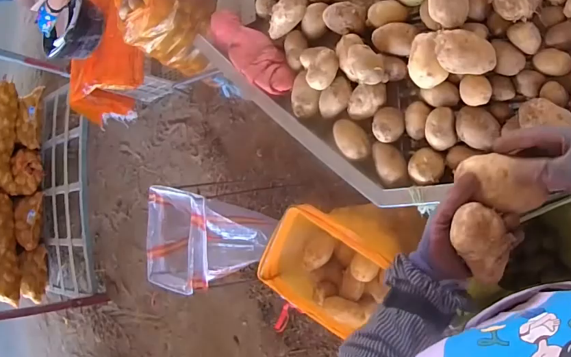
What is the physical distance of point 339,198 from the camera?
157.3cm

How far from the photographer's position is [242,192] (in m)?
1.813

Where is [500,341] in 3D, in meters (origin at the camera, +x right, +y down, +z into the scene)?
(0.154, 0.131, 0.276)

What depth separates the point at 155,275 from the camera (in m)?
1.197

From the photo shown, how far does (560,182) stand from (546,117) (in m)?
0.168

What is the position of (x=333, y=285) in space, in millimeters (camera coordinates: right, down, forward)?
(118, 291, 1128)

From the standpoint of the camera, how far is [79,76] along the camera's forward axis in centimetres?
158.1

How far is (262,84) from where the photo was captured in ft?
2.498

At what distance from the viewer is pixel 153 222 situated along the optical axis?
1.208m

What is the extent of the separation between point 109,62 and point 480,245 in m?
1.436

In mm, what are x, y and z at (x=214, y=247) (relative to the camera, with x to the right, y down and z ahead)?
(-210, 193, 1182)

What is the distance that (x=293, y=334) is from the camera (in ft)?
5.481

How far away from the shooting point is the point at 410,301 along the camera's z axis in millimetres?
435

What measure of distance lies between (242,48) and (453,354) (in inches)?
26.53

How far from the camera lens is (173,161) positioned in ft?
6.641
